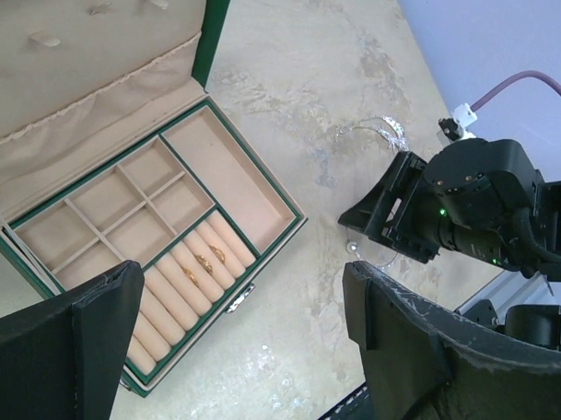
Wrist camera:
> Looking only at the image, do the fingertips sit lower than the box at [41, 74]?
yes
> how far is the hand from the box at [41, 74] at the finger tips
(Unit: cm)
19.1 cm
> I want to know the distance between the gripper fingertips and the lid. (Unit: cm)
18.2 cm
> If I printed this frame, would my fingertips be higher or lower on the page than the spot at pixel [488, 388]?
higher
